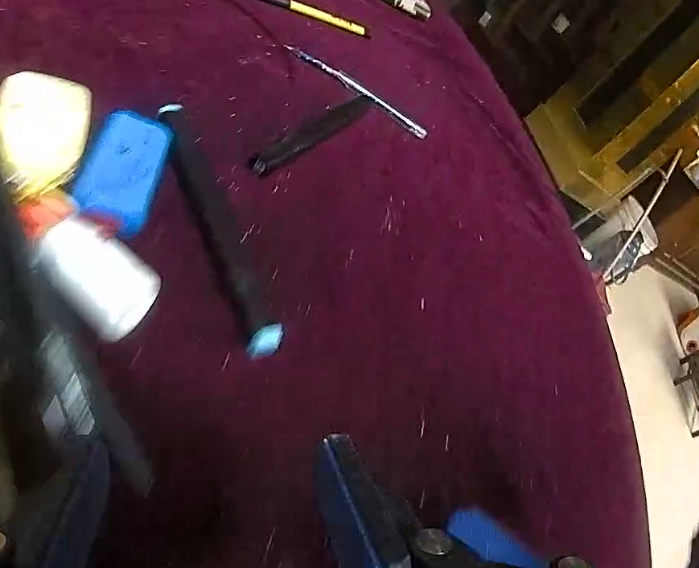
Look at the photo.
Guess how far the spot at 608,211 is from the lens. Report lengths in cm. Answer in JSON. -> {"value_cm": 223.0}
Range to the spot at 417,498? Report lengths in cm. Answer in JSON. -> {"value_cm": 22.7}
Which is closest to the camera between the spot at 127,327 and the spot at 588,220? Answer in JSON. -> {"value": "spot at 127,327"}
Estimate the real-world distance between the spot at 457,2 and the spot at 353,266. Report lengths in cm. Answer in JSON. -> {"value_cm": 363.5}
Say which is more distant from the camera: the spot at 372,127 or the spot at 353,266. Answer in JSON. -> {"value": "spot at 372,127"}
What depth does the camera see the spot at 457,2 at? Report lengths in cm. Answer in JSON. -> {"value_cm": 316.5}
